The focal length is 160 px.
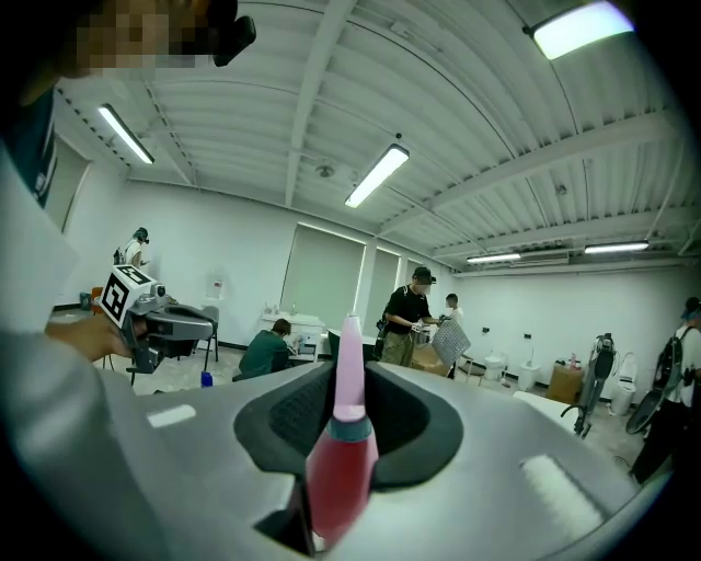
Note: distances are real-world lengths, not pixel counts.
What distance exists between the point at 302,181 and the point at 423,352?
3.515 meters

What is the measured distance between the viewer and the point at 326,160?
1609 millimetres

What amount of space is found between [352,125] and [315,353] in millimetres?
3229

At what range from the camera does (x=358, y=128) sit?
4.312 ft

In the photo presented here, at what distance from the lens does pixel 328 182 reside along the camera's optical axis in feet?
7.615

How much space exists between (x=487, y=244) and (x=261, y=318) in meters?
4.475

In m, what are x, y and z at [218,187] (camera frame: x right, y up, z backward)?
(-2.391, 1.672, -2.324)

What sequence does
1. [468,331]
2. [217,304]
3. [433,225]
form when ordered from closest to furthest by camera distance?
[217,304] < [433,225] < [468,331]

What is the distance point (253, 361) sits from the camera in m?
1.698

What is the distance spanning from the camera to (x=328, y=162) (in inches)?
61.44

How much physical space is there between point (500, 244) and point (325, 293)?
12.047 feet

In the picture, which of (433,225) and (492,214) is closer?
(492,214)

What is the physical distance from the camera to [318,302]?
3.369 m

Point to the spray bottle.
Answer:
(341,466)

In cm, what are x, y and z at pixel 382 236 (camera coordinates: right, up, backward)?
(74.3, 96.0, -356.7)

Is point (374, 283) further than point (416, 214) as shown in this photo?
Yes

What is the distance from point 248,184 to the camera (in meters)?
2.504

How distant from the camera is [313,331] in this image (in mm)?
2689
